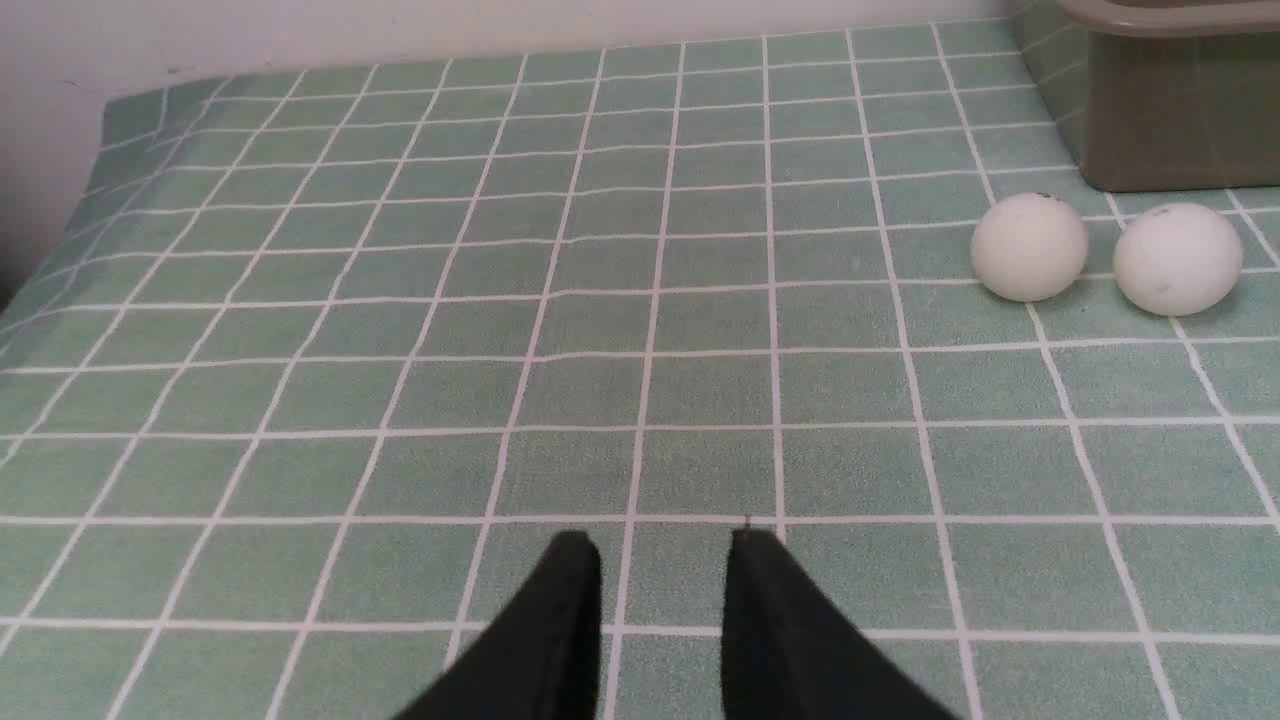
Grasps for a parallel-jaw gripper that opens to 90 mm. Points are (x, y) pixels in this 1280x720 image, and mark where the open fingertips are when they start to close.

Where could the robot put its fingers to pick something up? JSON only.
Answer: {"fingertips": [[940, 220], [1096, 333]]}

